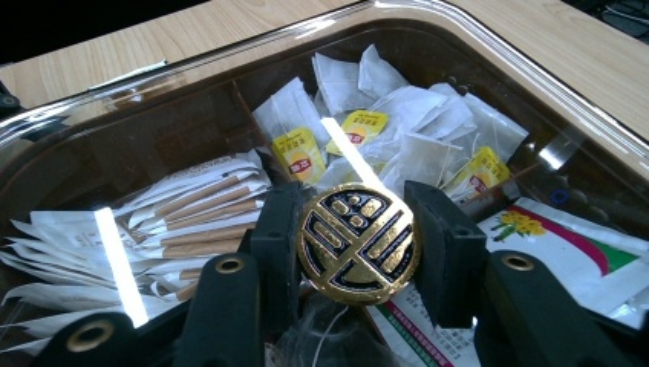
Input: The spot at [634, 115] to the lid knob at pixel [357, 243], how far?
Output: About 27.3 cm, straight-line.
Input: Is the spot at [100, 115] nearer to the camera than the spot at [452, 19], or the other way round?
Output: That would be the spot at [100, 115].
Input: From the camera, how far is the spot at [358, 26]?
Output: Around 20.0 cm.
